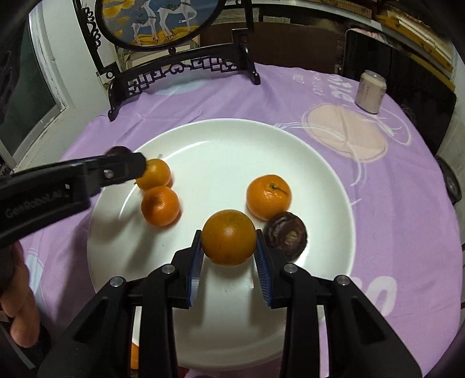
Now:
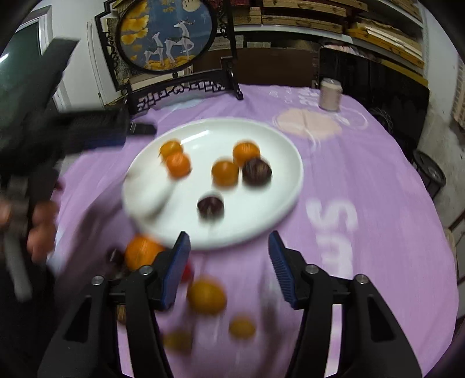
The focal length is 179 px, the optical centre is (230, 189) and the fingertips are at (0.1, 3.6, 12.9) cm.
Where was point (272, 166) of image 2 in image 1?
[306, 218]
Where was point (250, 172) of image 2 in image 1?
[275, 242]
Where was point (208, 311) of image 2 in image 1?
out of view
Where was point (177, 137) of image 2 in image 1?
[164, 150]
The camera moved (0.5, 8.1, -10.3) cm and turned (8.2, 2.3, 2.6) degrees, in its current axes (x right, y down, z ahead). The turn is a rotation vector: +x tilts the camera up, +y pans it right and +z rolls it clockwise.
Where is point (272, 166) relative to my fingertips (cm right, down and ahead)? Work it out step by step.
Match in image 1: (306, 218)
Lens distortion: small
With the camera's turn undone = (306, 218) rotated by (-8.2, -2.3, -2.6) degrees = (302, 241)
Shift in y = 241 - 166 = 75 px
Pixels from centre = 241 - 189 = 52 px
Depth = (focal length · move down - pixels from centre · move ahead) / shift = (179 · 8.1 - 52 · (-10.3)) / 75 = (1449.9 - (-535.6)) / 75 = 1985.5 / 75 = 26.5 cm
Right of the camera ≈ 6.4 cm
Down from the camera ≈ -3.6 cm
From the fingertips = (right, down, depth) - fingertips = (6.4, -3.6, 26.5) - (0.1, 3.6, 12.9) = (6.3, -7.2, 13.6) cm
If I closed now, would that point be between the fingertips? no
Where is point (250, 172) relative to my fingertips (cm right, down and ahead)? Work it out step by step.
Match in image 1: (275, 242)
Lens distortion: small
With the camera's turn undone = (275, 242) rotated by (-8.2, -2.3, -2.6) degrees = (273, 269)
Shift in y = 269 - 172 = 97 px
Pixels from centre = 269 - 189 = 80 px
Depth = (focal length · move down - pixels from centre · move ahead) / shift = (179 · 8.1 - 80 · (-10.3)) / 97 = (1449.9 - (-824)) / 97 = 2273.9 / 97 = 23.4 cm
Right of the camera = (x - centre x) · depth / focal length = (250 - 230) · 23.4 / 179 = 2.6 cm
Down from the camera = (y - centre y) · depth / focal length = (172 - 189) · 23.4 / 179 = -2.2 cm
From the fingertips = (right, down, depth) - fingertips = (2.6, -2.2, 23.4) - (0.1, 3.6, 12.9) = (2.5, -5.8, 10.5) cm
If I closed now, would that point be between the fingertips? no
